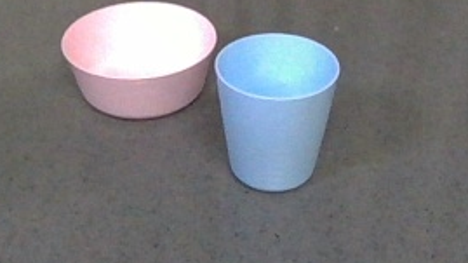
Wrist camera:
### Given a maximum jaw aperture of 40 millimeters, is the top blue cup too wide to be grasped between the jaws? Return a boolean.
True

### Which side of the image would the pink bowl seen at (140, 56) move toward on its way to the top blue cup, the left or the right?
Right

